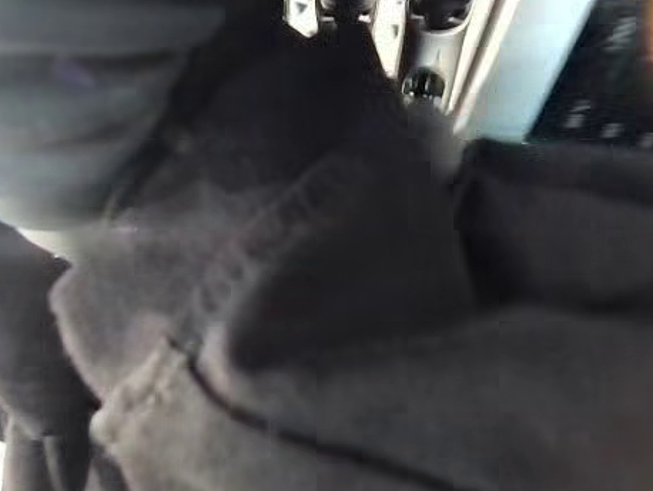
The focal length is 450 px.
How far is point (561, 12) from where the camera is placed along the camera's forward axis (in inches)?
5.86

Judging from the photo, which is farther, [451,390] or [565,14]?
[565,14]

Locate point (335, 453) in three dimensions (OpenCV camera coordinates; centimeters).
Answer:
(0.1, 2.2, 4.9)

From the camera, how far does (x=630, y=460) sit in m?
0.052

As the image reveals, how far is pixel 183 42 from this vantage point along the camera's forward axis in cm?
5.2

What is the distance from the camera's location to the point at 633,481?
1.99 inches

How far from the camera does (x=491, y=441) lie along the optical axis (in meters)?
0.050

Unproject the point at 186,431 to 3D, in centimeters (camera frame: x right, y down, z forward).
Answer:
(-1.6, 2.1, 5.2)

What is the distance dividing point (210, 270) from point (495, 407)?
3.7cm

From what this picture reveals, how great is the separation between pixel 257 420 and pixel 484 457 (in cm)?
2.4

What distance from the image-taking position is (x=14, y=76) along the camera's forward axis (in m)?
0.044

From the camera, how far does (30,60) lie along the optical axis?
44mm

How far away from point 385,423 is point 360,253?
2.0 centimetres

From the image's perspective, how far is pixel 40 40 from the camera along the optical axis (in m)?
0.043

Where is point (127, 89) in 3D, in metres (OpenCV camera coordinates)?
(-0.024, -0.019, 0.052)

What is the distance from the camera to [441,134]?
0.093 metres

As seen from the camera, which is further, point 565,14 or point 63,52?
point 565,14

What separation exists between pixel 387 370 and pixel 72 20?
0.050m

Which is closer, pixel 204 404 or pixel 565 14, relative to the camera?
pixel 204 404
